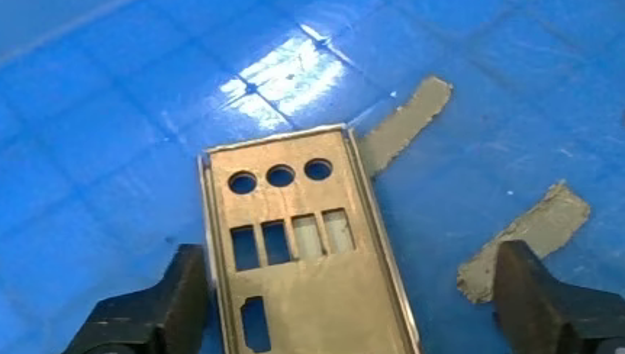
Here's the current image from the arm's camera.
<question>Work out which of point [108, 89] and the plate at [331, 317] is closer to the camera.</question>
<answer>the plate at [331, 317]</answer>
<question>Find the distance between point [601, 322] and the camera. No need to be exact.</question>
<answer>~12 centimeters</answer>
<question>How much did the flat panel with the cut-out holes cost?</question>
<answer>I can't tell from the photo how much the panel cost.</answer>
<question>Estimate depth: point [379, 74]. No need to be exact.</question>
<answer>~20 centimeters</answer>
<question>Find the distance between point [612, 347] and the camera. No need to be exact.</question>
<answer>~11 centimeters</answer>
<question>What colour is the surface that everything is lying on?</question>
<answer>The surface is blue.</answer>
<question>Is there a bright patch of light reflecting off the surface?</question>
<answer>Yes, a bright white reflection shows on the shiny surface near the top.</answer>
